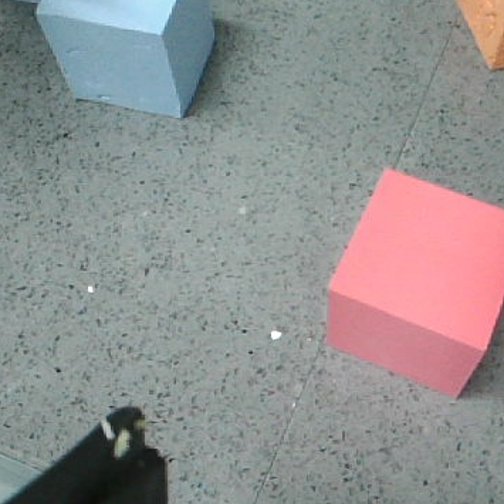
Input: Shift the hand to face the blue block at (122, 14): how much over and up or down? Give it in cm.
Output: 9.6 cm left, 6.4 cm up
Input: How much distance separates the camera from the blue block at (122, 14)? Give it in cm.
Output: approx. 32.4 cm
